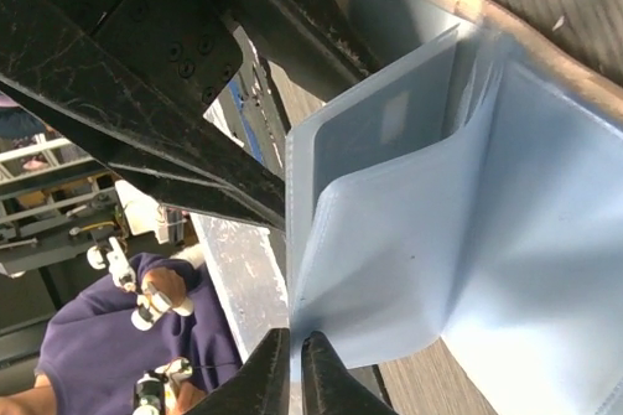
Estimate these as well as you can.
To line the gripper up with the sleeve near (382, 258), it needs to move 0.8 in right.
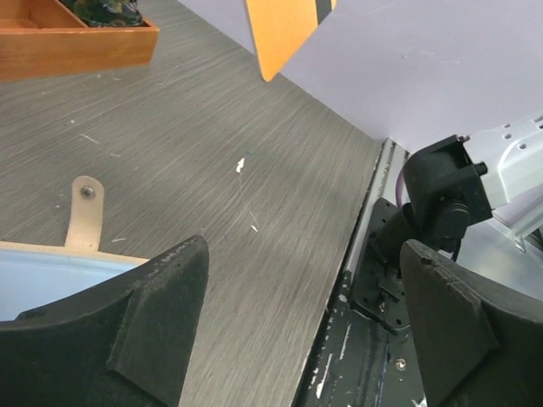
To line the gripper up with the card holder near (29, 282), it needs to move 6.6 in left.
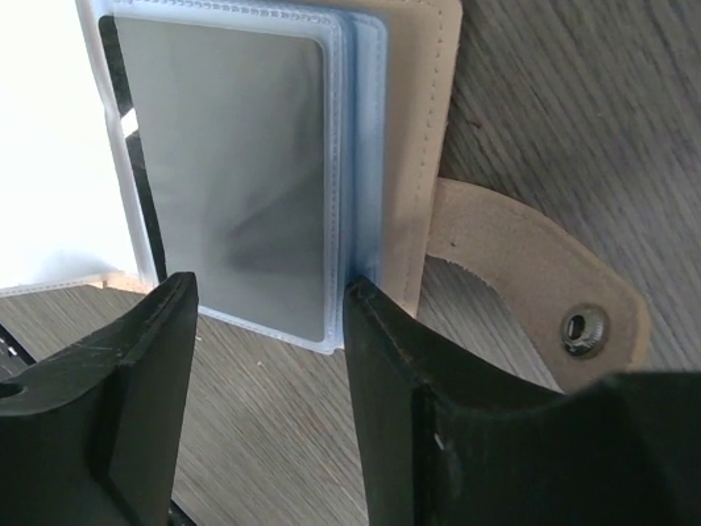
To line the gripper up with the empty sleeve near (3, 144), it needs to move 2.8 in left.
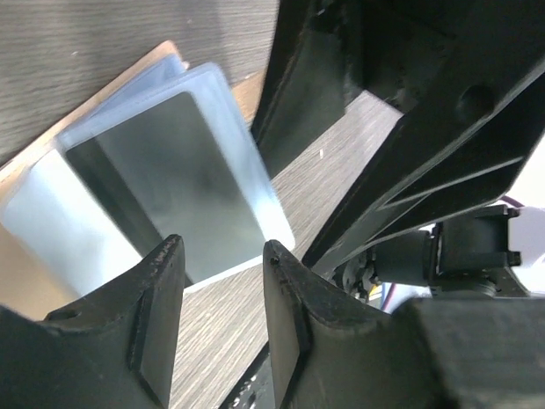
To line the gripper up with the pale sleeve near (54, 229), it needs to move 2.4 in left.
